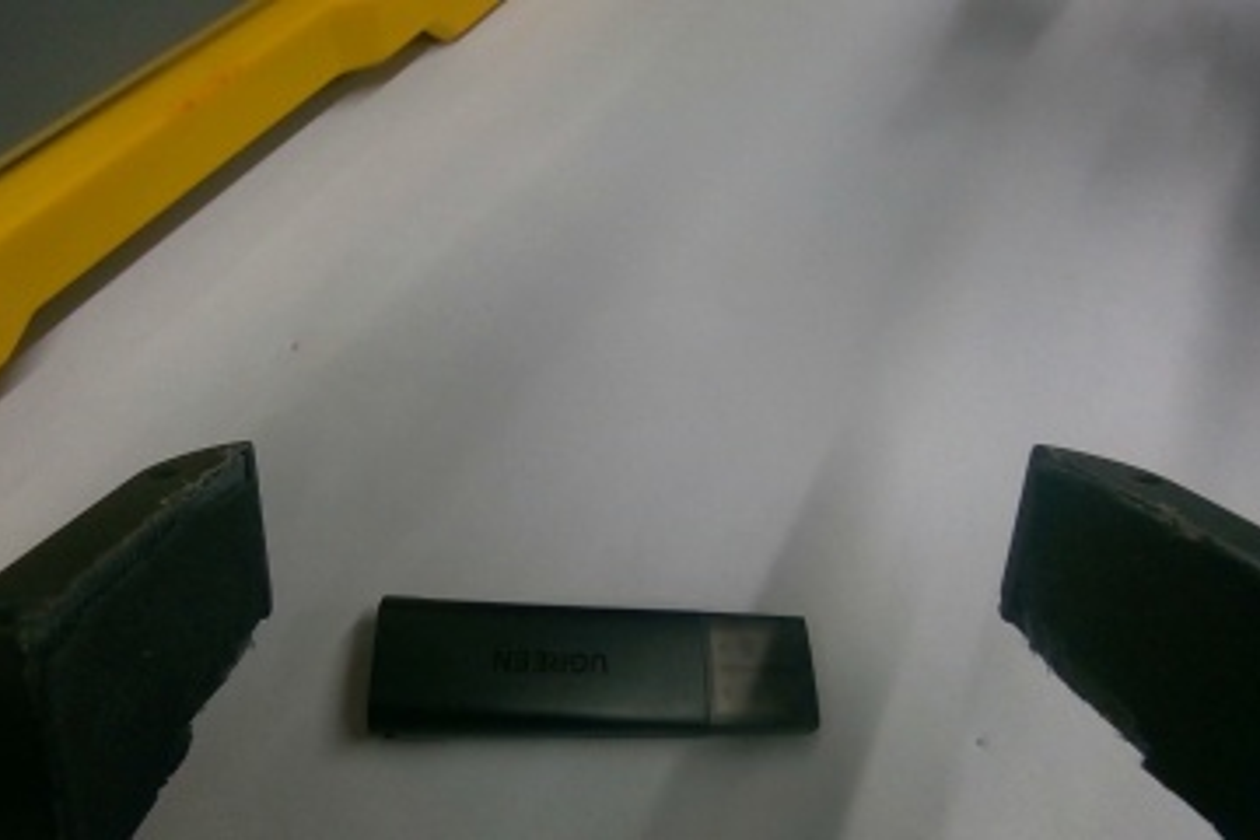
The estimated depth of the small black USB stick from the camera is 0.10 m.
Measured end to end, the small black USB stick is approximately 0.06 m.
